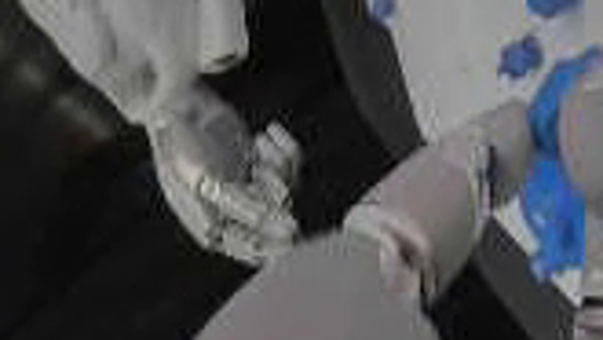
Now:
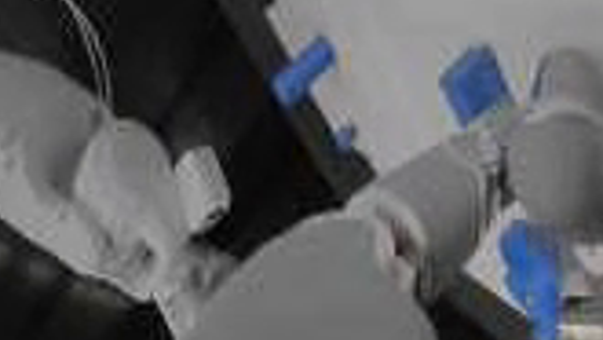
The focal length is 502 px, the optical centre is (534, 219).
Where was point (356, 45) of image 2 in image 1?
out of view
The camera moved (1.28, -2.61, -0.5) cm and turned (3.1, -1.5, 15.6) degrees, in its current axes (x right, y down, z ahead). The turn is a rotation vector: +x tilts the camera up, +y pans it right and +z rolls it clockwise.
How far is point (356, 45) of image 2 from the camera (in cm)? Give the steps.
Match in image 1: out of view, so can't triangulate
Depth by eye ≈ 26.5 cm
